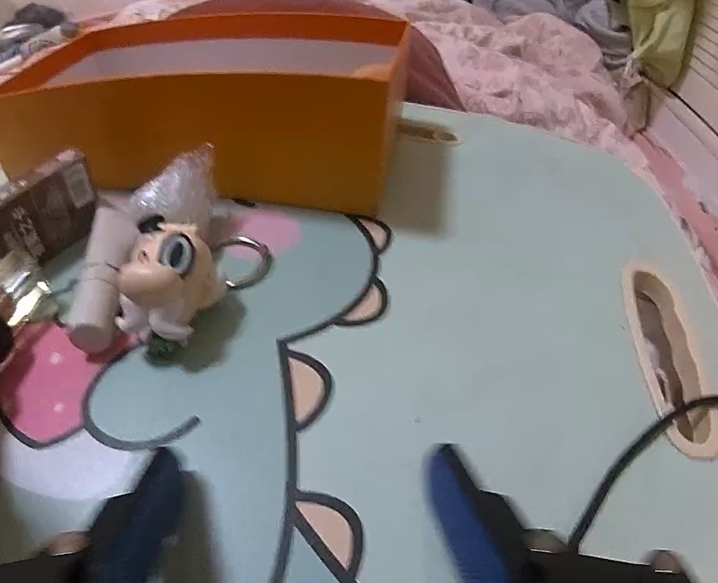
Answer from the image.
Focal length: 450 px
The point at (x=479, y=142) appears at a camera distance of 10.6 inches.
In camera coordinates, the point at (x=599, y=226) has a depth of 8.6 inches.
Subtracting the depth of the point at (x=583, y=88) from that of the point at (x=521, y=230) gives -16.7 inches.
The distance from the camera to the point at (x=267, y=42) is 10.1 inches.
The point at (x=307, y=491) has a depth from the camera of 4.5 inches.
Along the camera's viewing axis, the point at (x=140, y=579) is 2.7 inches out.
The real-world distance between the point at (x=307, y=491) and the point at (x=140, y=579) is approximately 2.1 inches.
